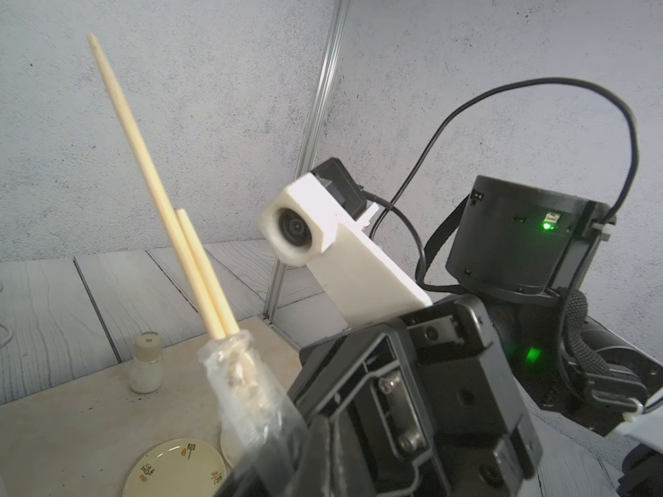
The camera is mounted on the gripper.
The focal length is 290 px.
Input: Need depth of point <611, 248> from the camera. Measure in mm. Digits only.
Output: 509
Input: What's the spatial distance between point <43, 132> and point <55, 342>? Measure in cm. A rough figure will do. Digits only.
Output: 36
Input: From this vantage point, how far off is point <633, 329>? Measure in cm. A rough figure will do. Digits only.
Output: 50
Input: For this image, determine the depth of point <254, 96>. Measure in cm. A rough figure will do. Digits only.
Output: 66
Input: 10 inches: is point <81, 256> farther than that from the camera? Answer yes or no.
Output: Yes.
